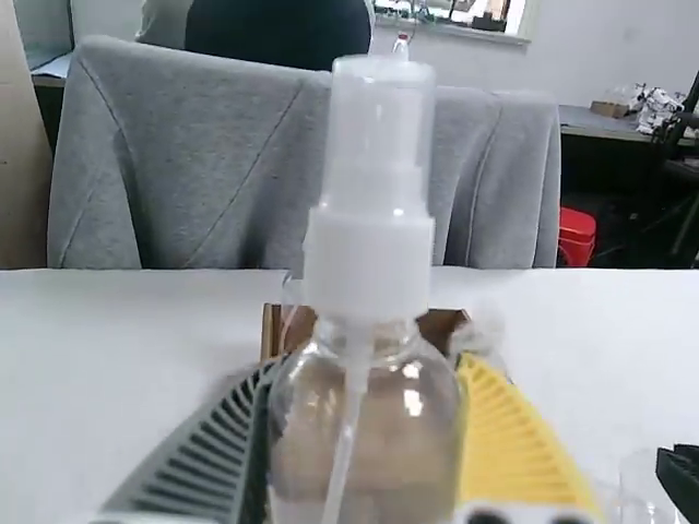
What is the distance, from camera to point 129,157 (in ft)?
1.48

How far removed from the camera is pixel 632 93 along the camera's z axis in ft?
7.03

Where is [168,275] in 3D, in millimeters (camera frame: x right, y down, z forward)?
(-181, 11, 490)

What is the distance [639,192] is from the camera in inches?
73.98

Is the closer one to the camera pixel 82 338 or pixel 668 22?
pixel 82 338

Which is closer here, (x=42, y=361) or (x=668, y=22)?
(x=42, y=361)

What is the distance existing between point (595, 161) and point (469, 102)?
165.0 centimetres

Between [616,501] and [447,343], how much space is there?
14.6 cm

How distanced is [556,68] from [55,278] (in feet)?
7.56

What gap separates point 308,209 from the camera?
492 mm

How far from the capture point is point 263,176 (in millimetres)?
470

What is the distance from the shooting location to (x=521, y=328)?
18.36 inches

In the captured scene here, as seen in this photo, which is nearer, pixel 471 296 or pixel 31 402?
pixel 31 402

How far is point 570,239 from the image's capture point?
1581mm

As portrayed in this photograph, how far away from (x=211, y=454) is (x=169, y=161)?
41.1 centimetres

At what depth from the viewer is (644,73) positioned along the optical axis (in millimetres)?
2241

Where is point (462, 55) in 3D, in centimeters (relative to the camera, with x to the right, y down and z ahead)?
(49.3, -92.5, 218.6)

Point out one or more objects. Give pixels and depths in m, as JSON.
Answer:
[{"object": "capped spray bottle", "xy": [365, 437], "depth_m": 0.092}]
